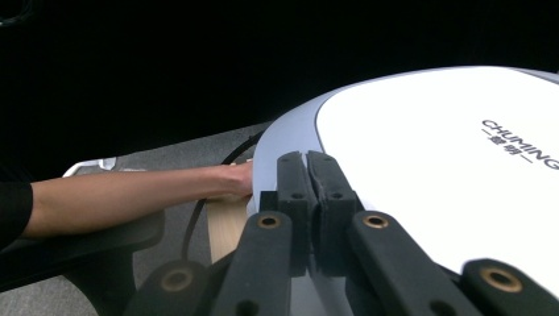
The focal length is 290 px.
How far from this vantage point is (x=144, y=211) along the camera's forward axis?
370 millimetres

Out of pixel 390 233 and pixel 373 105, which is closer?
pixel 390 233

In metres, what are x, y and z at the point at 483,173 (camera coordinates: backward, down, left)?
(-0.113, 0.006, -0.081)

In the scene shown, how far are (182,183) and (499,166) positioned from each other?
0.343 m

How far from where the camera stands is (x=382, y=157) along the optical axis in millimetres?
129

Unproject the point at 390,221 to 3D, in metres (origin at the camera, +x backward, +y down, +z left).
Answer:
(-0.069, 0.015, -0.027)

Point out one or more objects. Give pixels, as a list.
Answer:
- white lid (447,171)

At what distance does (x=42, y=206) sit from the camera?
0.334 meters

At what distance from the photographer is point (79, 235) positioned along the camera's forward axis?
14.05 inches

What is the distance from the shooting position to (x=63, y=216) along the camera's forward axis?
33.7cm

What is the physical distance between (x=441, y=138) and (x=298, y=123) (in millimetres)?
73

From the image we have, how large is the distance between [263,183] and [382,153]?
0.057 metres

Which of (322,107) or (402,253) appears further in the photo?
(322,107)

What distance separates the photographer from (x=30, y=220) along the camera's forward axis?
32.8 centimetres

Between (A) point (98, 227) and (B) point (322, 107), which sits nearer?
(B) point (322, 107)

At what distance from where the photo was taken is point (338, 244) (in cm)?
7.9

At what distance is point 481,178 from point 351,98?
0.308ft

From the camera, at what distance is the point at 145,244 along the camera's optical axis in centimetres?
35.9
